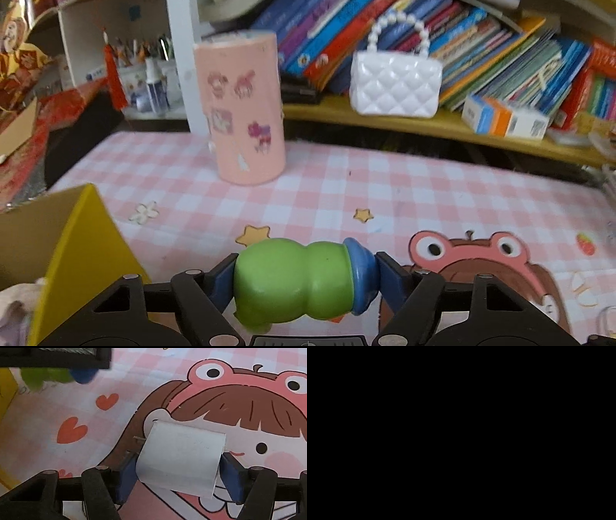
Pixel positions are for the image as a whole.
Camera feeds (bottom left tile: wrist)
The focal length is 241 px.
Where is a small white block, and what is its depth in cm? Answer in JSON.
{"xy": [183, 460], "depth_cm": 13.5}
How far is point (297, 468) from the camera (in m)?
0.165
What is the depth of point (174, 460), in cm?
13.6
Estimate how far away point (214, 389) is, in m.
0.234
